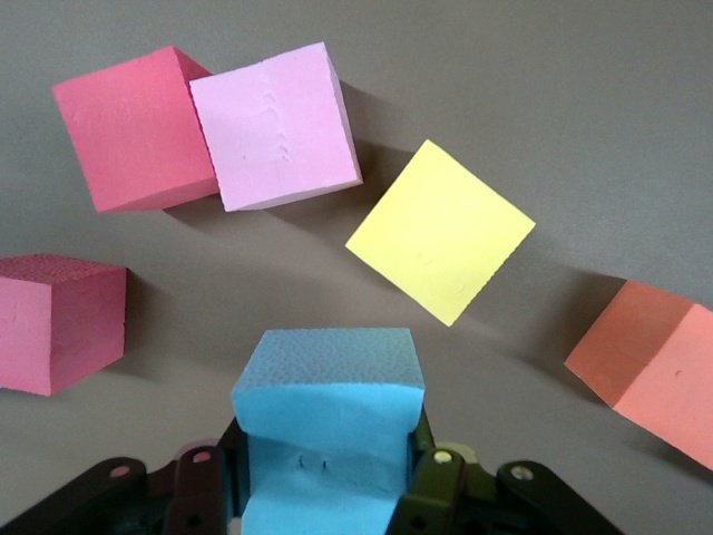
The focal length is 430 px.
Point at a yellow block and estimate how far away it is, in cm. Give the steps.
Location: (440, 232)
Opposite edges: (386, 192), (493, 276)
Size in the image = √((493 - 386)² + (276 - 192)²) = 136 px
Real size ≈ 6.1 cm
Distance = focal length × real size / size in the image = 430 × 6.1 / 136 = 19.3 cm
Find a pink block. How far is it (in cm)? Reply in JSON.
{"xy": [276, 125], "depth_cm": 19.1}
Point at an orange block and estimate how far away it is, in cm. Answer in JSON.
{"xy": [652, 362], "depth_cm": 19.7}
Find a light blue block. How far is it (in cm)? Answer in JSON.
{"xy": [330, 389], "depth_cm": 12.5}
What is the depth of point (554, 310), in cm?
25.6
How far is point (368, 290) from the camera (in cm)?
26.1
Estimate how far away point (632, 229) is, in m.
0.25
